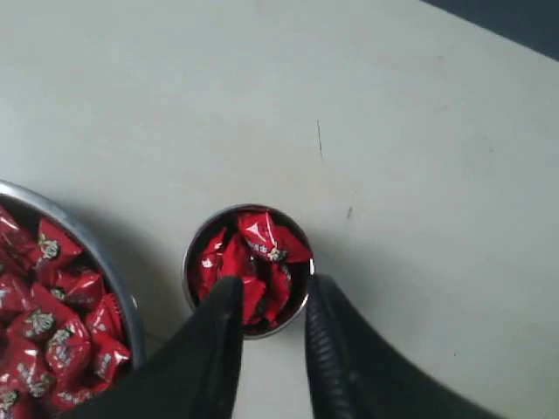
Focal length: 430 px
the point at (77, 127) depth from viewpoint (centimetres): 29.5
nearer to lens (the point at (368, 369) / the point at (474, 274)): point at (368, 369)
3D distance between the point at (474, 274) and the point at (528, 276) (centimetres): 4.0
lens-to-point at (462, 71) distance (centimetres): 33.0
camera-to-point at (453, 57) distance (centimetres): 33.1
lens-to-point at (528, 276) distance (centimetres): 30.8
the point at (401, 255) distance from viewpoint (centimetres): 30.2
